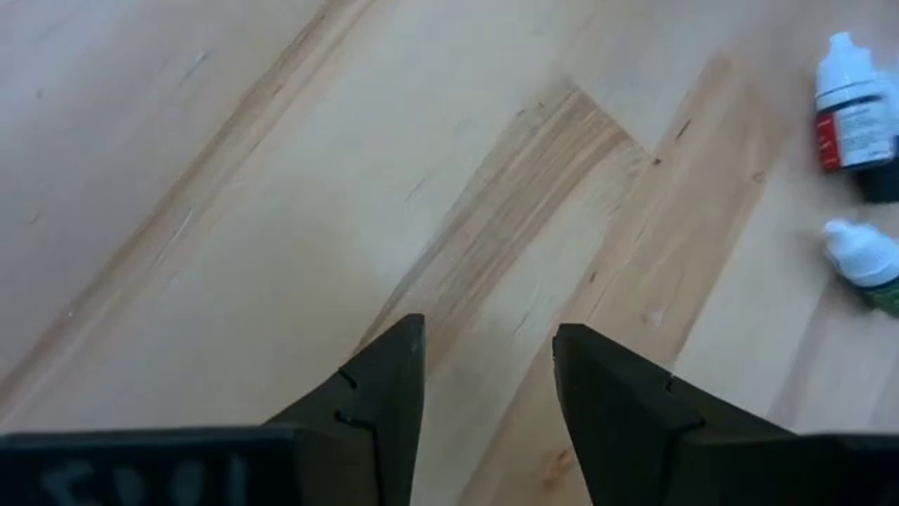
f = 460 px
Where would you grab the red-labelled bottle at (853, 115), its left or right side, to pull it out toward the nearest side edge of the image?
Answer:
Right
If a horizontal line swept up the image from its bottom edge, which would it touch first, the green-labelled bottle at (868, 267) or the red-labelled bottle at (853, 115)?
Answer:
The green-labelled bottle
